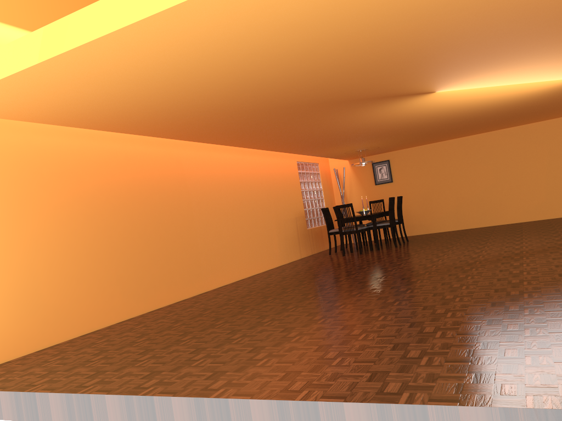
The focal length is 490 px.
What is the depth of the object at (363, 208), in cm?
805.7
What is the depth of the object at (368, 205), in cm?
857.9
